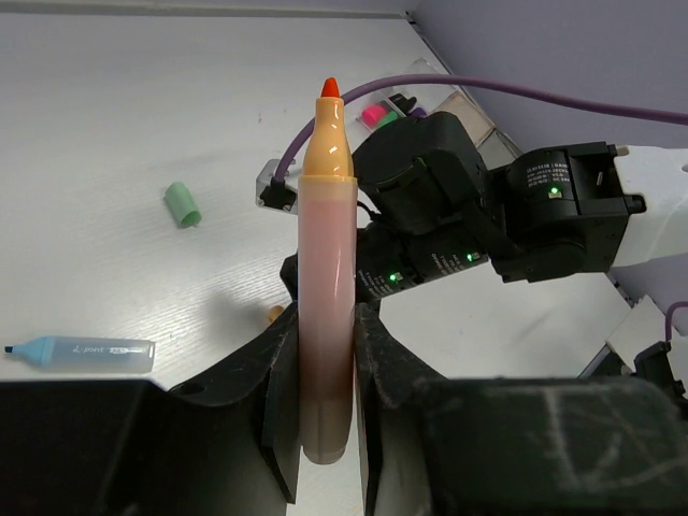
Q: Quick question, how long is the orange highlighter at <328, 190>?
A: 10.2 centimeters
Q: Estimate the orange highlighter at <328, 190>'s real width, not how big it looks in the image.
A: 1.4 centimeters
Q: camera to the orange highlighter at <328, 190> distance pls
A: 10.0 centimeters
